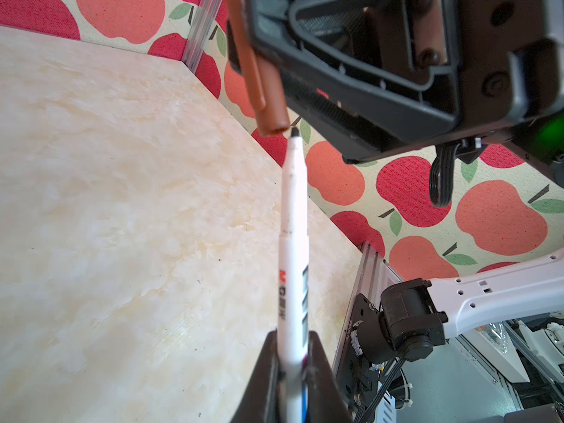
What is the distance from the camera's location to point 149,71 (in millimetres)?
548

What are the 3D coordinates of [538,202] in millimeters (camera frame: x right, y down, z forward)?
(548, -18, 483)

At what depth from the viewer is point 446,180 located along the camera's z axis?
14.3 centimetres

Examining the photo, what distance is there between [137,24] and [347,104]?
0.705 metres

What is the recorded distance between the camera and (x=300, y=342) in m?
0.074

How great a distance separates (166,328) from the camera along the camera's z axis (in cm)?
26.4

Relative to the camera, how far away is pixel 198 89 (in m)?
0.637

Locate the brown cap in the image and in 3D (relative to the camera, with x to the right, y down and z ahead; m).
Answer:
(269, 99), at (-0.004, -0.032, 0.073)

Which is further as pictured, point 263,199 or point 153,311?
point 263,199

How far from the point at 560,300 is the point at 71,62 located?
795 millimetres

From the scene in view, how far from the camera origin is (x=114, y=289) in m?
0.259

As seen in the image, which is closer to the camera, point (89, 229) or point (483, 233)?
point (89, 229)

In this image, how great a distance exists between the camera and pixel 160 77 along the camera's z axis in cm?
56.2

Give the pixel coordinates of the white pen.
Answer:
(293, 219)

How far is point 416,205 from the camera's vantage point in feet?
1.927

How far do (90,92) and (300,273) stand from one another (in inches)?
19.87

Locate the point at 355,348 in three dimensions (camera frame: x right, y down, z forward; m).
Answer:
(0.121, 0.209, 0.388)

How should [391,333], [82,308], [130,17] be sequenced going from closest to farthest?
[82,308], [391,333], [130,17]

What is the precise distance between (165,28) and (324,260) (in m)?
0.674
